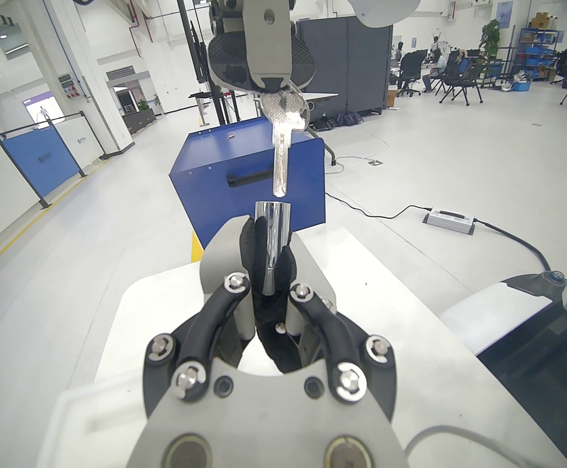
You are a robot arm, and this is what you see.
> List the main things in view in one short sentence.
There are two grippers, a key, a shiny metal cylinder, a blue cabinet, a white table, a power strip, a dark partition and some office chairs.
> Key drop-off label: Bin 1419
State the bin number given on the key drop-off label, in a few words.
Bin 1419
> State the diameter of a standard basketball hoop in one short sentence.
A standard basketball hoop is 18 inches (about 46 cm) in diameter.
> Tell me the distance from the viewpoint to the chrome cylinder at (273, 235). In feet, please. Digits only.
0.4
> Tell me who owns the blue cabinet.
Can't tell from the photo
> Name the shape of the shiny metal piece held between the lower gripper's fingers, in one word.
Cylinder
